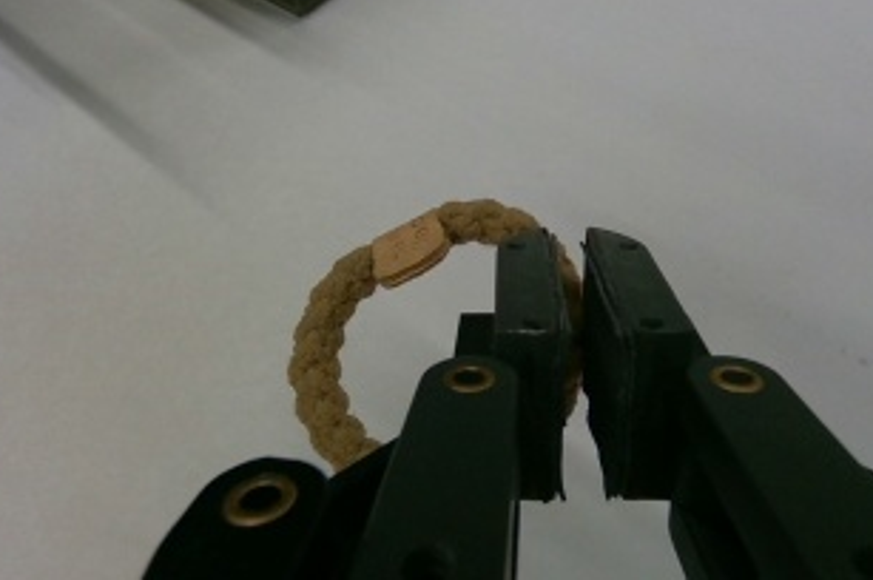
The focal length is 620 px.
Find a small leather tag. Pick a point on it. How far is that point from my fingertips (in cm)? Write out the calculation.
Where the fingertips would meet: pixel (562, 274), depth ~ 11.2 cm
Small leather tag: pixel (410, 245), depth ~ 9.9 cm
Ahead = object depth - fingertip depth = 9.9 - 11.2 = -1.3 cm
Right of the fingertips ~ -2.5 cm
Down from the fingertips ~ -0.5 cm
Distance = sqrt(ahead**2 + right**2 + down**2) = sqrt((-1.3)**2 + (-2.5)**2 + (-0.5)**2) = 2.9 cm
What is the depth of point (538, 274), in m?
0.089
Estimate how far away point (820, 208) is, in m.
0.200
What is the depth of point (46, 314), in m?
0.208
